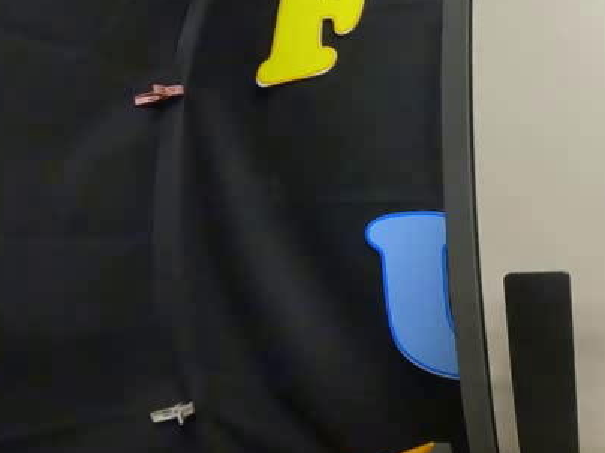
distance from camera to the point at (409, 118)? 773 mm.
Work out how far the point at (385, 14) is from the dark handle at (542, 387). 774 mm.
What is the distance between the point at (409, 118) and the point at (204, 204), measured point to point? 455 mm.
Please report the distance between the lens and the dark handle at (542, 387). 219 mm.
